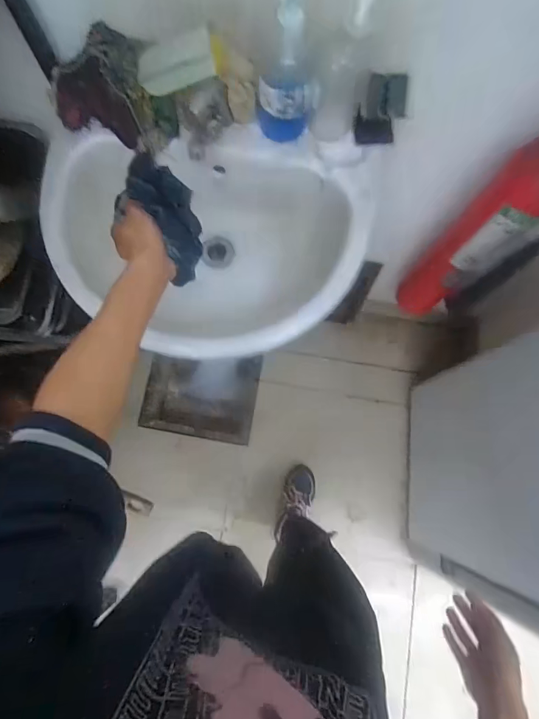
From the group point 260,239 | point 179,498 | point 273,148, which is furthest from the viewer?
point 179,498

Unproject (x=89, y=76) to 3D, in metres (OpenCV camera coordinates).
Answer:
(-0.258, -0.402, 0.602)

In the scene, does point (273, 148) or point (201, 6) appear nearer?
point (201, 6)

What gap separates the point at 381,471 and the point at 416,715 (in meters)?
0.675

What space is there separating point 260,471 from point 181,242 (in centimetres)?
101.0

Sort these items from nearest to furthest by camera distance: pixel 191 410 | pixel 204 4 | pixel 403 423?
pixel 204 4 → pixel 403 423 → pixel 191 410

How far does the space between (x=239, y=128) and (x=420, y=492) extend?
976mm

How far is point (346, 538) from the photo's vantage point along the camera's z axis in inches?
51.61

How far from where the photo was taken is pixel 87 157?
62.7cm

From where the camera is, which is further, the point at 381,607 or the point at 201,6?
the point at 381,607

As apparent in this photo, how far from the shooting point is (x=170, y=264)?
1.448 feet

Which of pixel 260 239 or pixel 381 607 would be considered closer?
pixel 260 239

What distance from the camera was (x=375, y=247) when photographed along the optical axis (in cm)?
120.9

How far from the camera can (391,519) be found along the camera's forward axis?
1294 millimetres

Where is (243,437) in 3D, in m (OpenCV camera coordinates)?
(-0.088, 0.258, 1.344)

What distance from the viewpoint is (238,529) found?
1267 mm

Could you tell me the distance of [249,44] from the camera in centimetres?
59.3

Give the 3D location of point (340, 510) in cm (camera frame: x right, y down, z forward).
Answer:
(23.5, 50.1, 133.8)

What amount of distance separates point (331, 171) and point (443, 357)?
2.793 ft

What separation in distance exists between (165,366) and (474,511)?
1076 mm

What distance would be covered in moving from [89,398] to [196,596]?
263 mm

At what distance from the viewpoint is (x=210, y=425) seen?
62.17 inches

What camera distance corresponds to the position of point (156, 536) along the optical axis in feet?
3.768
